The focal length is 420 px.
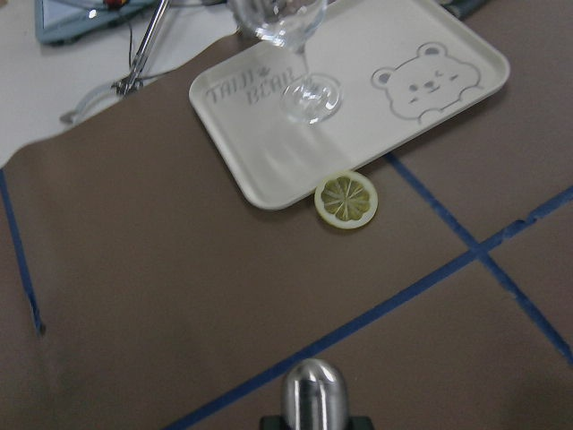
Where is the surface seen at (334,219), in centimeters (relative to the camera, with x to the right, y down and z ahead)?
(4.9, 0.3, 42.9)

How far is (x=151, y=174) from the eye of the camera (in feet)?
1.751

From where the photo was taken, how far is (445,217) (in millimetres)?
406

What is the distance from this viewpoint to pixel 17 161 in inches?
24.27

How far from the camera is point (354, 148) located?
46.8 centimetres

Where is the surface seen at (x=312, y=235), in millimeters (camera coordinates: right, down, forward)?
(26, 18, 429)

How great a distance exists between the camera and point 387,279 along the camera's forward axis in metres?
0.393

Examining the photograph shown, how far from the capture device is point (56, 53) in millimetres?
740

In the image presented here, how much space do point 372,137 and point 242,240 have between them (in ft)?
0.607

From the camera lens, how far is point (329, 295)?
400mm

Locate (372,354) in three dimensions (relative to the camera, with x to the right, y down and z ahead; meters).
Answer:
(0.075, 0.120, 0.365)

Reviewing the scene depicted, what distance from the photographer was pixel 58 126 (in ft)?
2.101

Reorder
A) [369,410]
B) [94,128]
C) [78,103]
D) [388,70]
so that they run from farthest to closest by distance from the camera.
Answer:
1. [78,103]
2. [94,128]
3. [388,70]
4. [369,410]

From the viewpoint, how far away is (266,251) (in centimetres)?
43.8

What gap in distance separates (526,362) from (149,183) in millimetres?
445

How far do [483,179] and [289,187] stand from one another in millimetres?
199

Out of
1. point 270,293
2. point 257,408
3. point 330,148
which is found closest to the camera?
point 257,408

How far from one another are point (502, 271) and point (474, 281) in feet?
0.086

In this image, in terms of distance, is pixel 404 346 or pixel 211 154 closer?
pixel 404 346

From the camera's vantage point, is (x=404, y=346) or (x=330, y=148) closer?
(x=404, y=346)

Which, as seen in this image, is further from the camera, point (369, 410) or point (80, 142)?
point (80, 142)

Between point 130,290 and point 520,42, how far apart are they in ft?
1.736

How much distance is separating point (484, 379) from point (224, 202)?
0.312 meters
